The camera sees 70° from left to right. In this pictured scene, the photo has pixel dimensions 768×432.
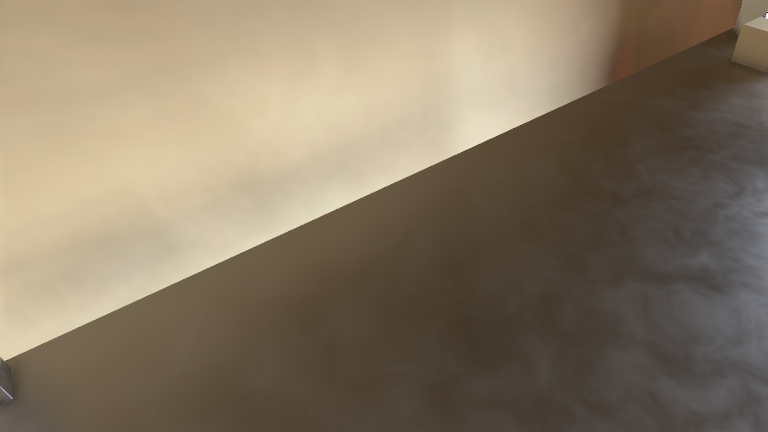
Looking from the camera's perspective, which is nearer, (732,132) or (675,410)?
(675,410)

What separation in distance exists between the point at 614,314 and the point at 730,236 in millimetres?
201

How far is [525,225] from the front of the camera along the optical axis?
0.72 metres

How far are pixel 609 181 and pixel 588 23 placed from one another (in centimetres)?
82.5

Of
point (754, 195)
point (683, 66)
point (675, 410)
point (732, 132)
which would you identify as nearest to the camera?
point (675, 410)

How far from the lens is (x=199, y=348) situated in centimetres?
62.2

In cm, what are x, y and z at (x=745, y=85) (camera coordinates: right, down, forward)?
(60.6, -21.9, 91.7)

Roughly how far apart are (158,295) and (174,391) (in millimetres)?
153

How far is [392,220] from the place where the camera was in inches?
29.65

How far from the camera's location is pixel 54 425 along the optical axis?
1.859ft

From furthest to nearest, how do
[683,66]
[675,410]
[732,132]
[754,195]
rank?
[683,66] → [732,132] → [754,195] → [675,410]

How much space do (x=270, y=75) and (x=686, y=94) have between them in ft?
2.41

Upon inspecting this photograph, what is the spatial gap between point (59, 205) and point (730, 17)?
1.96 metres

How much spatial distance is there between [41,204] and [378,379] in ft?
2.36

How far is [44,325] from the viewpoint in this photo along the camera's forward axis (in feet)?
3.50

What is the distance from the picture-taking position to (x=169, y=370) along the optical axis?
0.60 meters

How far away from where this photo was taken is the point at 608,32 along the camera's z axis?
4.863 ft

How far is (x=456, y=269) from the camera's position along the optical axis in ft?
2.20

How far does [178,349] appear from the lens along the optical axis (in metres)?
0.62

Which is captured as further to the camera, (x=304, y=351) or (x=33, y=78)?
(x=33, y=78)

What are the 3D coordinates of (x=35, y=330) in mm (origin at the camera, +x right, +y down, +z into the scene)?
(-677, 222, 1061)

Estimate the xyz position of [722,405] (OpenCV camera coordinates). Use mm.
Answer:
(314, 176, 508)

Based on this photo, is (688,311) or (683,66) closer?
(688,311)
